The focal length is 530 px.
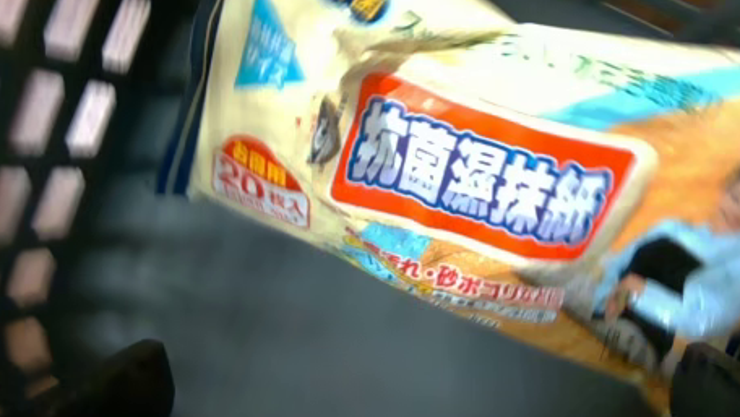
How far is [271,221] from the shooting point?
0.191 metres

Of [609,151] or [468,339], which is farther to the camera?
[468,339]

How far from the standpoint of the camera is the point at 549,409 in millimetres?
201

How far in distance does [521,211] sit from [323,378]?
113 mm

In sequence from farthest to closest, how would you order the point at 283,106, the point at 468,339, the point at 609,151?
the point at 468,339, the point at 283,106, the point at 609,151

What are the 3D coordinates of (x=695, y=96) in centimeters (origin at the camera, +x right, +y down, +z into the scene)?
(8.9, -3.0, 13.4)

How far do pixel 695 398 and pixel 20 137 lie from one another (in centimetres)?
20.3

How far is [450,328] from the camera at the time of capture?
20.5cm

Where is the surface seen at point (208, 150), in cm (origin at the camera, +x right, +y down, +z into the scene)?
(-5.6, -2.1, 18.9)

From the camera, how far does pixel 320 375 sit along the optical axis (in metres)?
0.219

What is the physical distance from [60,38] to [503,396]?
0.199 m

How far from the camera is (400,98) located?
158 mm

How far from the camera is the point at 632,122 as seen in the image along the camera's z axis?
0.142 metres

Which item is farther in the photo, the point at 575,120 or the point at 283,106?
the point at 283,106

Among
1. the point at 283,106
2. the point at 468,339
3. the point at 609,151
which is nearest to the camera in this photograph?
the point at 609,151

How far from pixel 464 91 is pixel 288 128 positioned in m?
0.057

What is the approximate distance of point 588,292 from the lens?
168 millimetres

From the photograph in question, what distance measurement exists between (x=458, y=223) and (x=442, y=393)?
0.083m

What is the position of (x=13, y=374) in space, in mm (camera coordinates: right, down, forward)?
(-142, 66, 227)

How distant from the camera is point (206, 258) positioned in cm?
22.8

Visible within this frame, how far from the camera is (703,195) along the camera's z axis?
0.147 meters

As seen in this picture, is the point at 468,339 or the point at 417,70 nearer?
the point at 417,70

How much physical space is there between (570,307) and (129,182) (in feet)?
0.601
